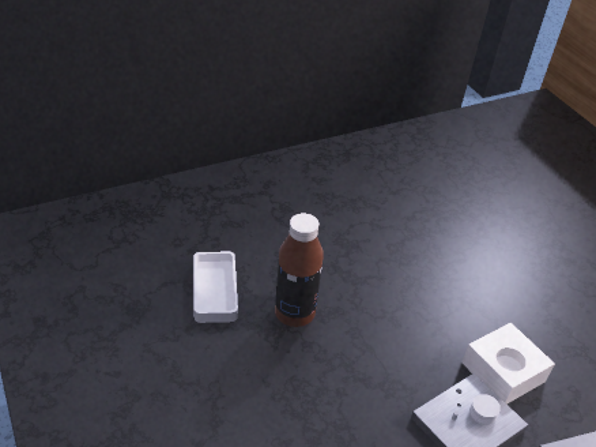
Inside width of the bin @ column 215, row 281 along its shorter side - 44 millimeters
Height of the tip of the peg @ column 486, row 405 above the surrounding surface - 14 millimeters
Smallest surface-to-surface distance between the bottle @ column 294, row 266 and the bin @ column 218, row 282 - 44 millimeters
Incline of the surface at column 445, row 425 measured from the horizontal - 1 deg
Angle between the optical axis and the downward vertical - 48 deg
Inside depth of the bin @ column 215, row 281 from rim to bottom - 14 millimeters
